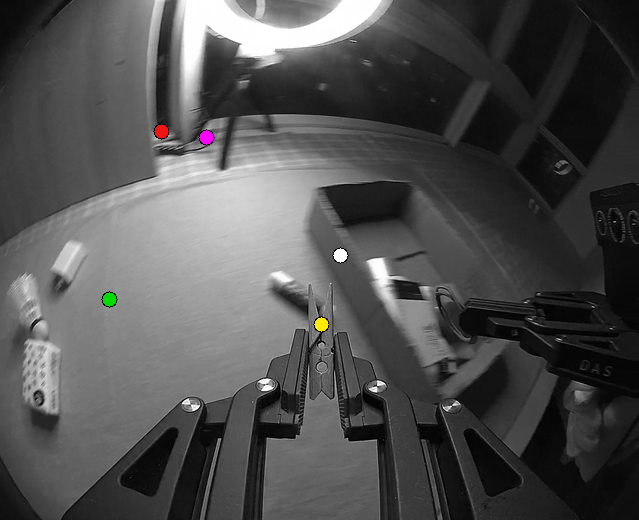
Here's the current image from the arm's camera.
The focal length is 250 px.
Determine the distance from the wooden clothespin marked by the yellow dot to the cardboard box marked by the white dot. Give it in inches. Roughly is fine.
roughly 6 inches

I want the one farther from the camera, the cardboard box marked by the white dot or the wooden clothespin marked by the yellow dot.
the cardboard box

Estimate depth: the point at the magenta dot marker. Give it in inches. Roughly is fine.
roughly 16 inches

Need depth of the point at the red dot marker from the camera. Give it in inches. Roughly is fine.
roughly 14 inches

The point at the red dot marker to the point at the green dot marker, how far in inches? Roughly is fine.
roughly 15 inches

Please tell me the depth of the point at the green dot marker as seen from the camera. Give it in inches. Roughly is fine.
roughly 8 inches

